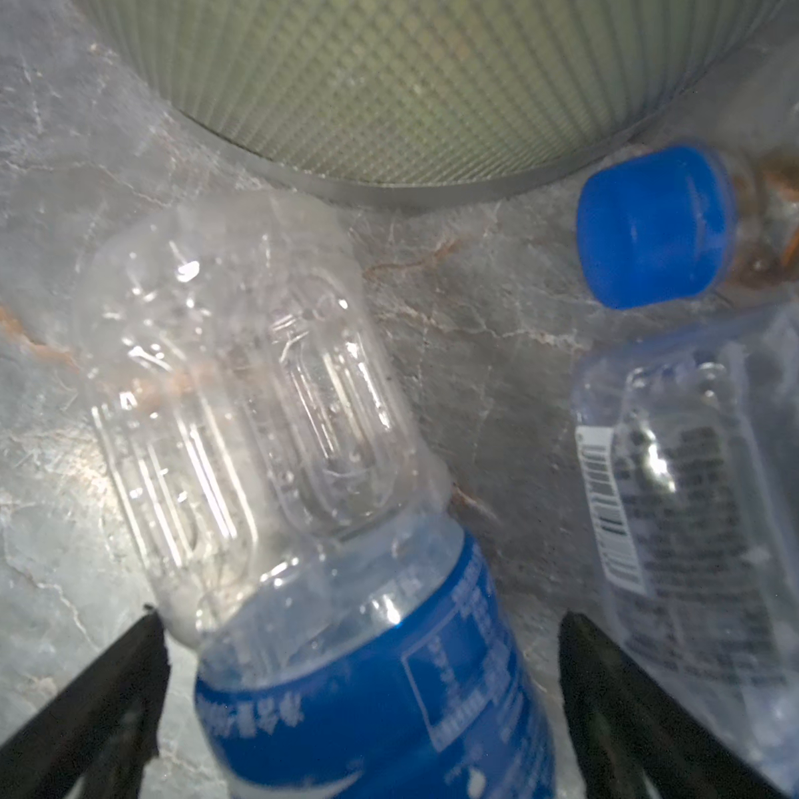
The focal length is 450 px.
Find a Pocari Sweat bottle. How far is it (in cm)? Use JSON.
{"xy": [383, 584], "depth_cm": 7.2}
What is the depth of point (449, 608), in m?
0.07
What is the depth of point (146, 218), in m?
0.14
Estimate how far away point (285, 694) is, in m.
0.07
